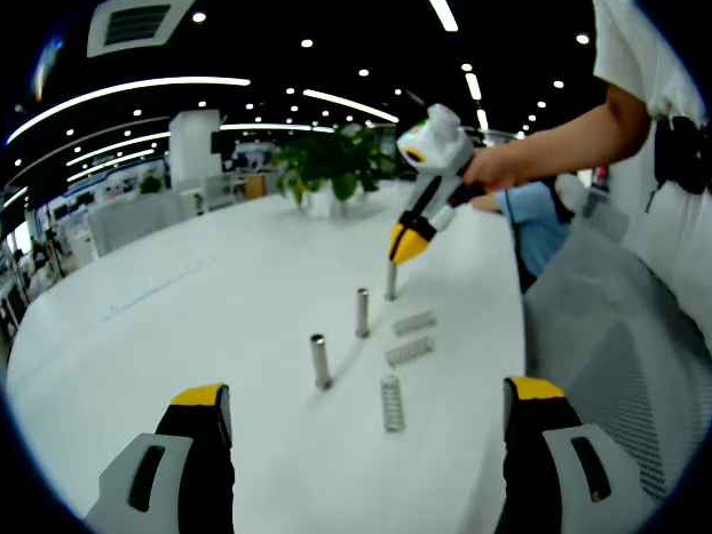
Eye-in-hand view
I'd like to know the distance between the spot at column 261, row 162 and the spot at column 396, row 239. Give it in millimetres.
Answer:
about 6188 millimetres
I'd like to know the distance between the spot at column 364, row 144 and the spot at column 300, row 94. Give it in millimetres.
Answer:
about 5392 millimetres
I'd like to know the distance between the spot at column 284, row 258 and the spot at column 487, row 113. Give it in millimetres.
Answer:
about 6308 millimetres
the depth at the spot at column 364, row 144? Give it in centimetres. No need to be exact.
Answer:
about 66 centimetres
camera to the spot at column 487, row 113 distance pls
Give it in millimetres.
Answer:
about 4372 millimetres
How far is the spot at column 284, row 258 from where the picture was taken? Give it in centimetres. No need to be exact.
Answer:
about 47 centimetres
